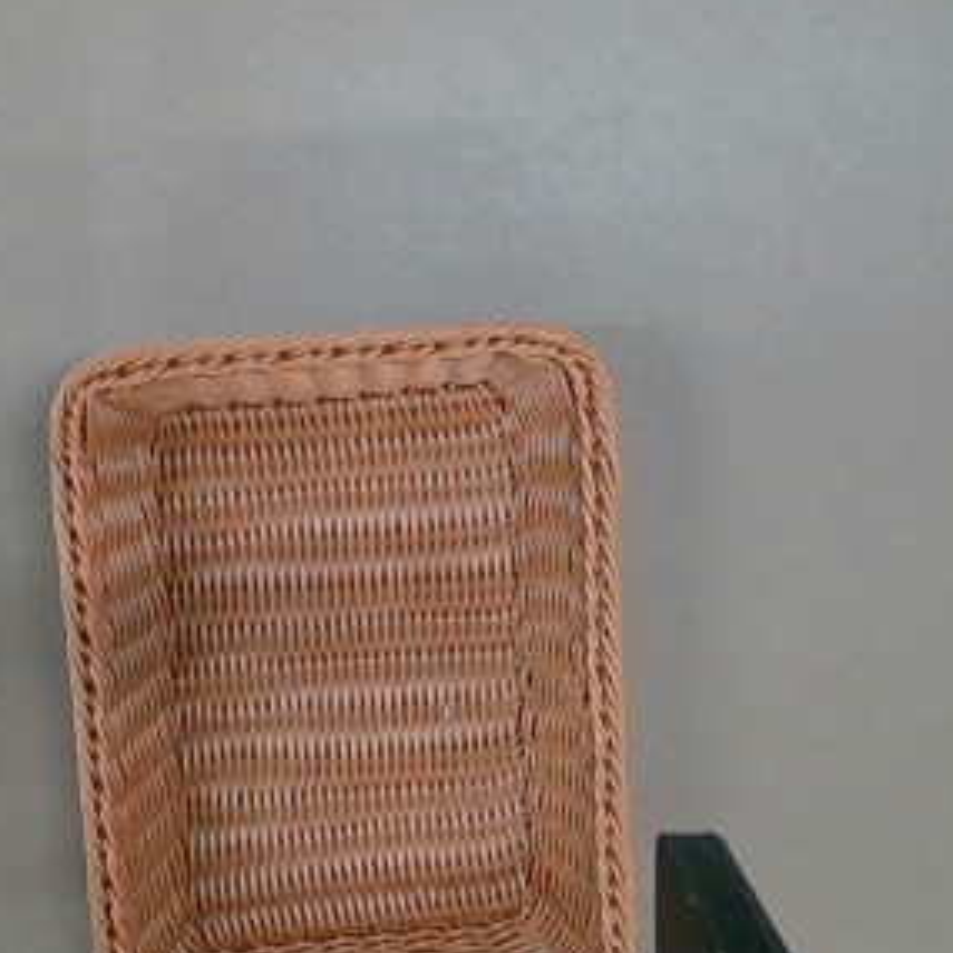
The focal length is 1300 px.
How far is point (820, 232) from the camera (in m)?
0.616
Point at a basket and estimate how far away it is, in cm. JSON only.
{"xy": [336, 550], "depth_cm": 62.4}
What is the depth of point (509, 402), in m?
0.613
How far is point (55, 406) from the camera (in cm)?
56.9
